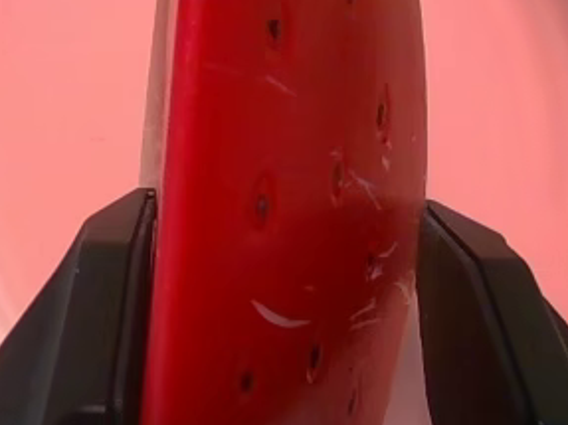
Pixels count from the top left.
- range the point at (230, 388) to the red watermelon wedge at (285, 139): 3 centimetres
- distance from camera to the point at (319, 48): 9 centimetres
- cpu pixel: not in view
